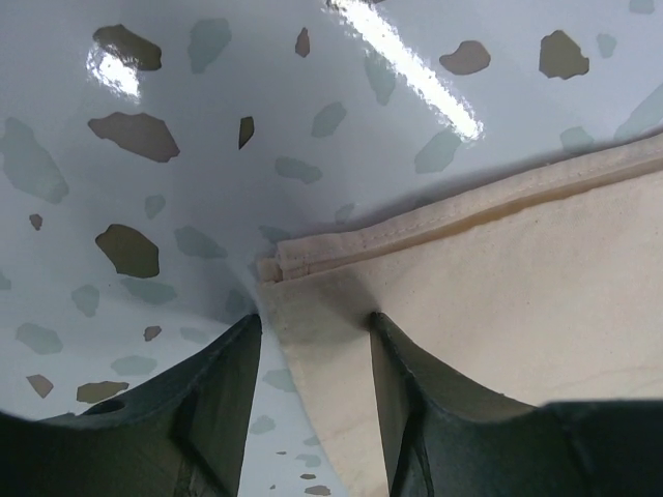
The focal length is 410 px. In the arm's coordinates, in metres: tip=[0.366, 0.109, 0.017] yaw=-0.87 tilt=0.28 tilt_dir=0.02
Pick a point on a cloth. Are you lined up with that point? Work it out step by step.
Cloth: at (523, 279)
Spot straight below the gripper: (315, 315)
Gap right in the picture: about 0.085 m
Gap up in the picture: about 0.004 m
Picture right, in the arm's axes = (cos(yaw), sin(yaw)) = (cos(-0.87), sin(-0.87)) = (0.645, -0.764)
Picture up, in the arm's axes = (-sin(yaw), cos(yaw)) = (0.764, 0.645)
Move = gap right * picture right + gap up * picture up = 0.085 * (0.645, -0.764) + 0.004 * (0.764, 0.645) = (0.058, -0.062) m
New position = tip + move = (0.366, 0.109) + (0.058, -0.062) = (0.424, 0.047) m
Distance to move = sqrt(0.058^2 + (-0.062)^2) = 0.085 m
Lined up (within 0.02 m)? 0.085 >= 0.02, so no
